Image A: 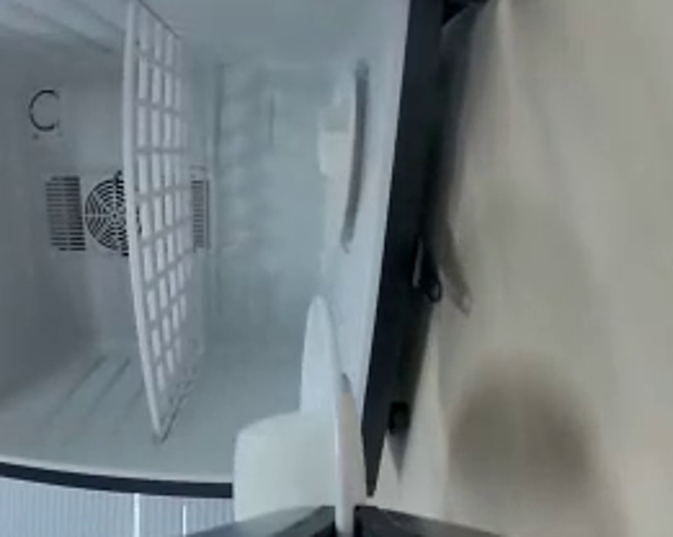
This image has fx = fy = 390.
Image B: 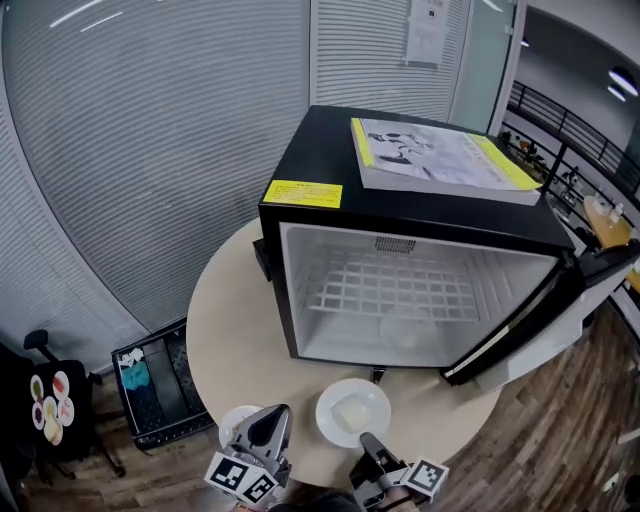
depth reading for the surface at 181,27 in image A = 29.1 centimeters
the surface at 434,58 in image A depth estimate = 22.2 centimeters
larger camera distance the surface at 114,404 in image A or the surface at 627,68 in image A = The surface at 114,404 in image A
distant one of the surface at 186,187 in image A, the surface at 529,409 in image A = The surface at 186,187 in image A
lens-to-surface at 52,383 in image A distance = 38.5 centimeters
